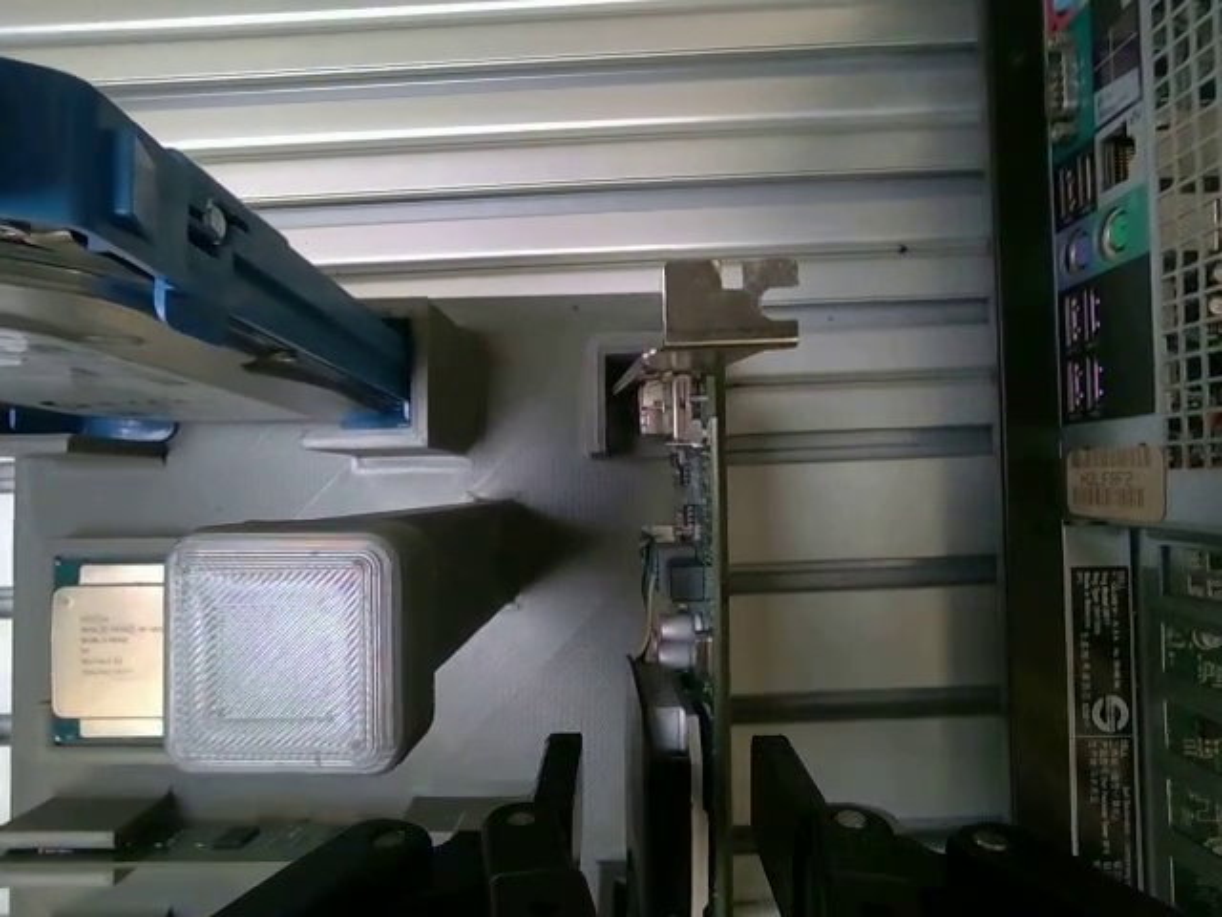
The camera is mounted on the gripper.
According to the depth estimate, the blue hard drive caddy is 3.9 inches from the camera.
